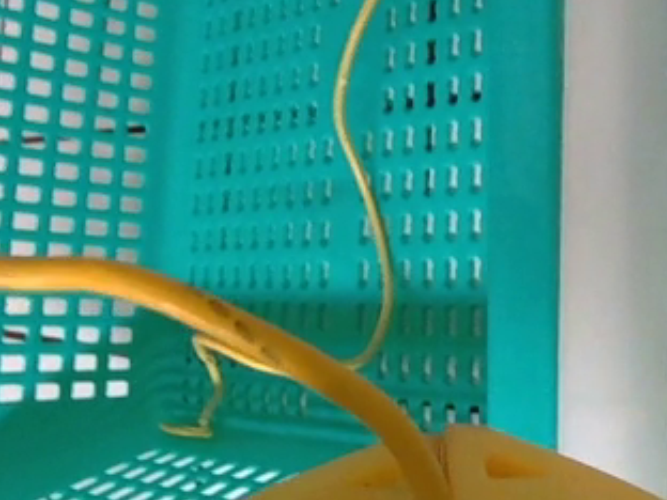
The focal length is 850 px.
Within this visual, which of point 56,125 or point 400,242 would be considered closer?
point 400,242

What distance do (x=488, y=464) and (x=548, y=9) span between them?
0.296 feet

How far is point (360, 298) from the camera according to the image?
0.30 metres

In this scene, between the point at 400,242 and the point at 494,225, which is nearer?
the point at 494,225

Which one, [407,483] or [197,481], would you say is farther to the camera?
[197,481]

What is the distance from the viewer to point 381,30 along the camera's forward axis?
11.78 inches

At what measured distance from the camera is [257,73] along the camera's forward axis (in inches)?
13.36

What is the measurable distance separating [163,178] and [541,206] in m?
0.25

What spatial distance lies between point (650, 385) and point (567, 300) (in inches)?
0.75

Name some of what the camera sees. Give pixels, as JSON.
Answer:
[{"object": "yellow cable", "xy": [340, 92]}]

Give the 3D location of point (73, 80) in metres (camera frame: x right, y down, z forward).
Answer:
(-0.104, -0.069, 0.345)

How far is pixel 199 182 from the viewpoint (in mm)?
356

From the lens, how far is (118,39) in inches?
14.03

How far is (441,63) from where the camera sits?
0.28 m

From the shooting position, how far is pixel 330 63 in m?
0.31

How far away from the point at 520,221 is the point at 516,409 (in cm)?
3.2

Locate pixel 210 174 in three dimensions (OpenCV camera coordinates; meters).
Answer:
(-0.050, -0.032, 0.353)

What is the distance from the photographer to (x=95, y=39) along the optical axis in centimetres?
35.0
